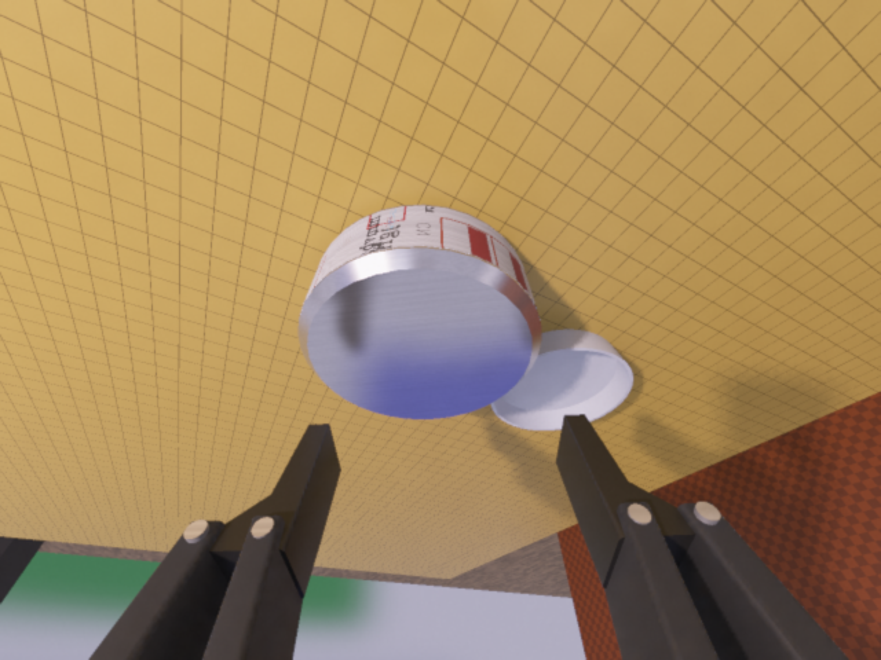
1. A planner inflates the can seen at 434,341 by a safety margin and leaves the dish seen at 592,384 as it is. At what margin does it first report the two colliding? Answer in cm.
0.7
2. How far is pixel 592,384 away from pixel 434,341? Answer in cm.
11.1
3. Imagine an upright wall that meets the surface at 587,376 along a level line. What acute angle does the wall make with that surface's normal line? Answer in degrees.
0
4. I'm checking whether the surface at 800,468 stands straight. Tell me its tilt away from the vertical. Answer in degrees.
0
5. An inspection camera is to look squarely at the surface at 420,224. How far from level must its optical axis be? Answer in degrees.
0
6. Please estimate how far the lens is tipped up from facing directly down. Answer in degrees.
44
